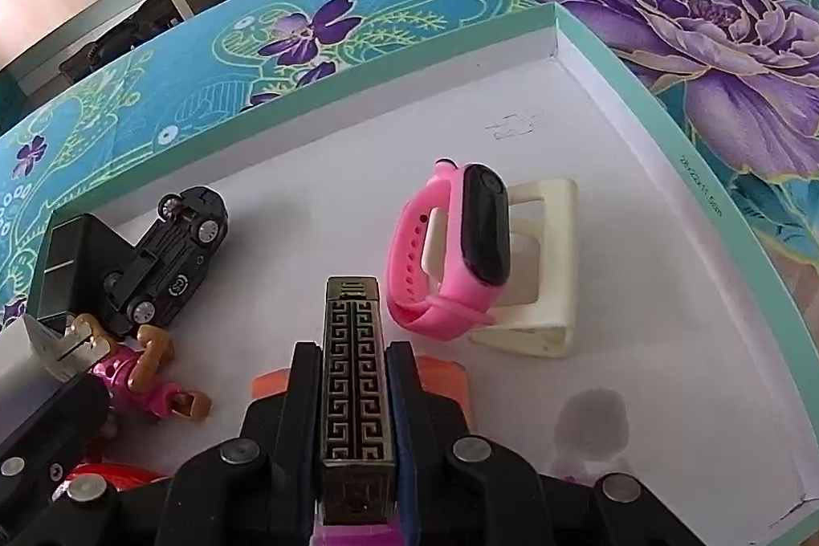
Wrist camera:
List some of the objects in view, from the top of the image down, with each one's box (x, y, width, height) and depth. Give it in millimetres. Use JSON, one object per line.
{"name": "pink smartwatch", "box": [385, 160, 125, 180], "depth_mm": 138}
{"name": "black toy car", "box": [28, 186, 200, 151], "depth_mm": 199}
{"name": "pink toy figure", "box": [91, 324, 120, 98], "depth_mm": 173}
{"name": "orange plastic object", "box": [251, 356, 223, 73], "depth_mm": 133}

